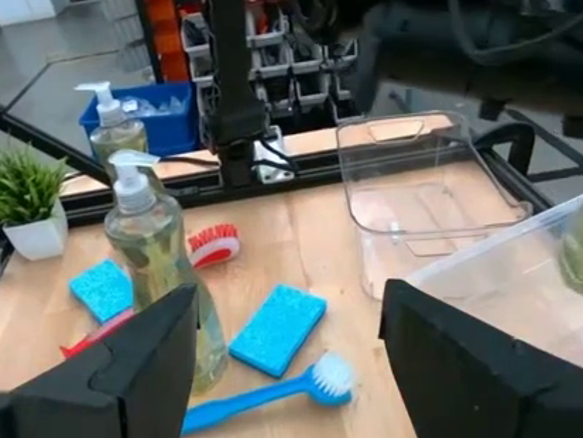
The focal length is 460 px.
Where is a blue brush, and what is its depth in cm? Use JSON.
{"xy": [326, 382], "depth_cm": 39.9}
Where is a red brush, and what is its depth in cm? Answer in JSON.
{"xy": [216, 240], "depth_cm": 58.8}
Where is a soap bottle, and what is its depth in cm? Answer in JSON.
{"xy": [144, 221], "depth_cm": 34.8}
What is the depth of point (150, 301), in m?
0.395
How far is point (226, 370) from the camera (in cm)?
46.1
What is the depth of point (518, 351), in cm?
6.9
